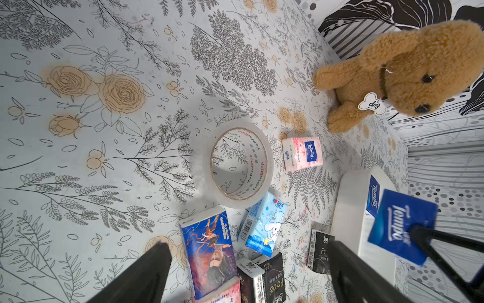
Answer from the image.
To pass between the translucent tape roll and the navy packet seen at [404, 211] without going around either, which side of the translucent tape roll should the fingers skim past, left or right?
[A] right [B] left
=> A
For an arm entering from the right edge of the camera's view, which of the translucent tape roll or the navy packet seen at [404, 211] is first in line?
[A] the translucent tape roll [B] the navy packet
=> B
